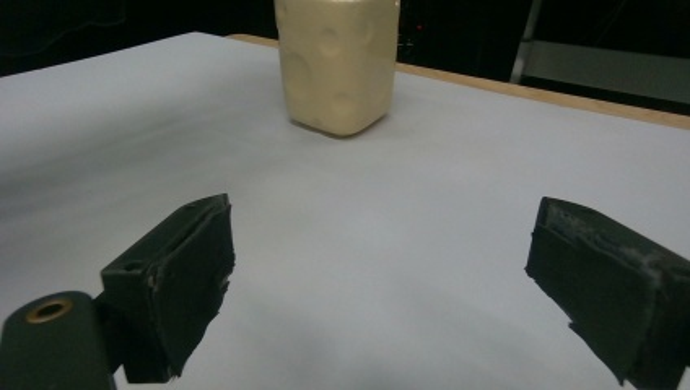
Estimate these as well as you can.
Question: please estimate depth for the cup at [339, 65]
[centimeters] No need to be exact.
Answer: 27 centimeters.

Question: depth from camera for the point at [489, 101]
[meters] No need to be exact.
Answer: 0.38 meters.

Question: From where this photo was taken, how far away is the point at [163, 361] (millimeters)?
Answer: 64 millimeters.

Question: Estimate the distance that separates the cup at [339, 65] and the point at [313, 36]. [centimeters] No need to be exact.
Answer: 3 centimeters.

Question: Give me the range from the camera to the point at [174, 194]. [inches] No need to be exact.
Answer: 10 inches.

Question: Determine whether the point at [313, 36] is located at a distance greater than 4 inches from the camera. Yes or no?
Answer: Yes.

